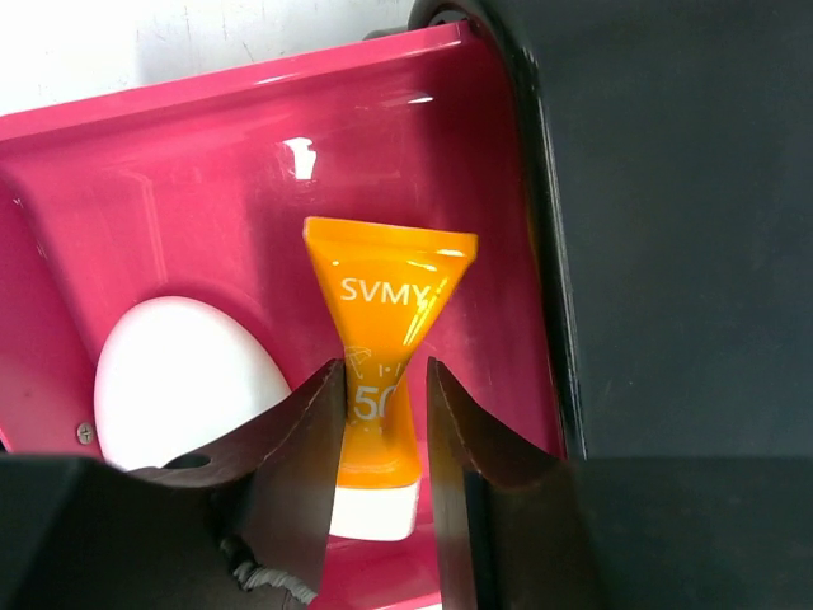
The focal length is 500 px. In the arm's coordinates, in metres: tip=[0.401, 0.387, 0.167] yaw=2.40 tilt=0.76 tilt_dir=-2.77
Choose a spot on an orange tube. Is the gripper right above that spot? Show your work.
Orange tube: pixel (388, 299)
Spot straight below the gripper: (385, 367)
Offset right in the image ≈ -0.007 m
Offset up in the image ≈ 0.025 m
Image right, in the arm's axes = (cos(yaw), sin(yaw)) = (cos(2.40), sin(2.40)) = (-0.737, 0.675)
Image up, in the arm's axes = (-sin(yaw), cos(yaw)) = (-0.675, -0.737)
Move = offset right × image right + offset up × image up = -0.007 × (-0.737, 0.675) + 0.025 × (-0.675, -0.737) = (-0.012, -0.023) m
Goal = tip + move = (0.401, 0.387) + (-0.012, -0.023) = (0.389, 0.364) m
Length of the move = √((-0.012)² + (-0.023)²) = 0.026 m
Lined up (within 0.02 m)? 0.026 ≥ 0.02, so no
